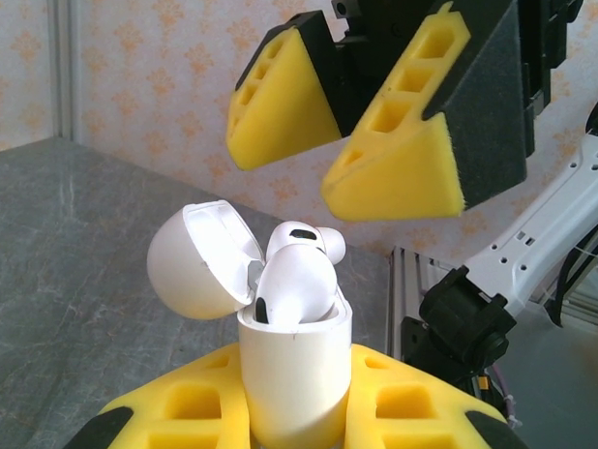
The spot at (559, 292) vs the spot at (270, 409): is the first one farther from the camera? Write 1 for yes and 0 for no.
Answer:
1
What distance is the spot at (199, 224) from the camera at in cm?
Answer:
6.7 cm.
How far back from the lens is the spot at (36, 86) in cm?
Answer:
70.4 cm.
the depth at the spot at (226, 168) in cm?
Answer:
76.3 cm.
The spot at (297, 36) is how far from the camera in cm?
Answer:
16.3 cm.
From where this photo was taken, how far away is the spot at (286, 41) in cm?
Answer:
16.2 cm.
